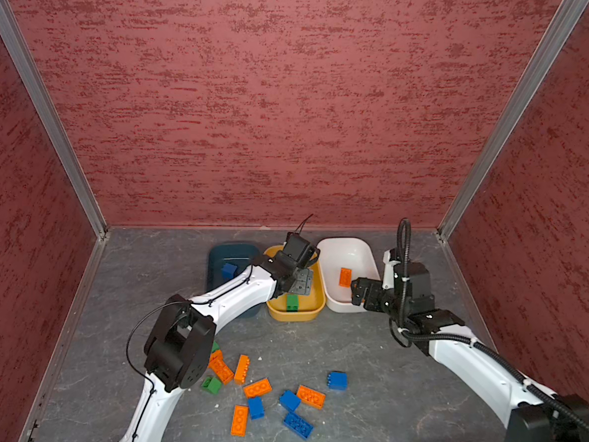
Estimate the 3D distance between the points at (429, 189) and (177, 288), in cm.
84.7
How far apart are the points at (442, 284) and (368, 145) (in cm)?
47.7
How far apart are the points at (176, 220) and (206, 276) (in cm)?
32.1
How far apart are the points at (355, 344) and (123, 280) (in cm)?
70.8
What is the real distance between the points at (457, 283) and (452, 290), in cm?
5.3
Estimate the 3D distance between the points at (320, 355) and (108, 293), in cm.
64.5
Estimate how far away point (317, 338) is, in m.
0.98
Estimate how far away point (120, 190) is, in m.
1.16
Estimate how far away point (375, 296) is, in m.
0.79
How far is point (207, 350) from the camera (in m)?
0.57
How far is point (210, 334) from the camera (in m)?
0.55
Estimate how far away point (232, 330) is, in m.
0.99
